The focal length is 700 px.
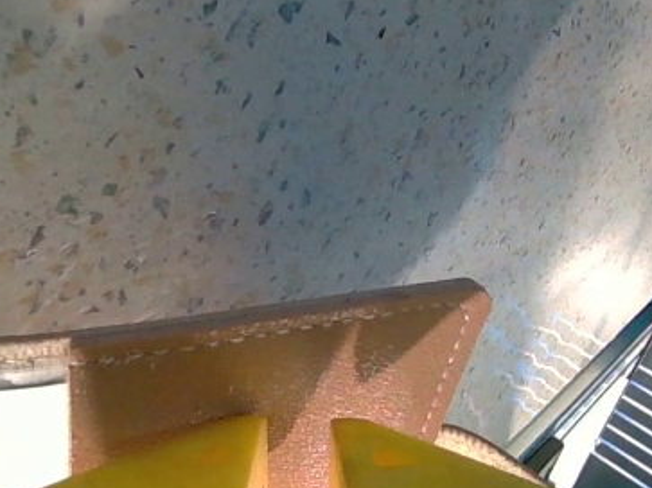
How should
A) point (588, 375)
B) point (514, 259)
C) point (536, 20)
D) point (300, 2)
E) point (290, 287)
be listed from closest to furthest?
1. point (300, 2)
2. point (290, 287)
3. point (536, 20)
4. point (514, 259)
5. point (588, 375)

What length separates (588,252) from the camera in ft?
0.999

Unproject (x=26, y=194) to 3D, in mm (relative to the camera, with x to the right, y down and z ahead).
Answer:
(-35, -6, 79)

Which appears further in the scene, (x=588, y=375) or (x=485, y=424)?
(x=588, y=375)

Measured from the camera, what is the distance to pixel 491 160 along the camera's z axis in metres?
0.177

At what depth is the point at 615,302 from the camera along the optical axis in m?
0.417

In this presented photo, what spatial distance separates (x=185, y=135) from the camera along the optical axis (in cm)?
9.3

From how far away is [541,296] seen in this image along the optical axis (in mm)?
281

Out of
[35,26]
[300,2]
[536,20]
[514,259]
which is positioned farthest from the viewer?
[514,259]

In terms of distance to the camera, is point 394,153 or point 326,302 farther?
point 394,153

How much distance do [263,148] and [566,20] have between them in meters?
0.102

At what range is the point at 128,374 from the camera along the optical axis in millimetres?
77

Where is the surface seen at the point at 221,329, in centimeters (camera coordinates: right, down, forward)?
(-1.2, 1.0, 8.1)

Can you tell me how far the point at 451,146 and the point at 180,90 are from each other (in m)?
0.082

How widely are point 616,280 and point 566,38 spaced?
243mm

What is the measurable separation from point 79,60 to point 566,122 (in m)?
0.165

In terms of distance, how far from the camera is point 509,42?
0.503ft

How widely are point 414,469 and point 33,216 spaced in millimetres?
52

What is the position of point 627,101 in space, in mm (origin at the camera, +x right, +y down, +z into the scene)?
(104, -50, 244)

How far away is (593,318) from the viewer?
0.392 meters

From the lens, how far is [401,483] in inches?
2.86

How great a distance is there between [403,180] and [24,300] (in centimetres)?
8.4

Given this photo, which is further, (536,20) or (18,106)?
(536,20)
